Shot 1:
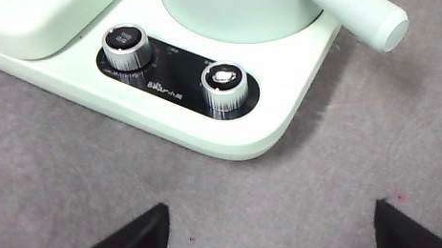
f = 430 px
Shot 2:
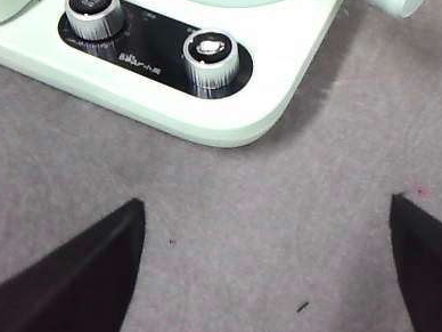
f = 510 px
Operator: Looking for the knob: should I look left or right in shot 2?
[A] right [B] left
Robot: [B] left
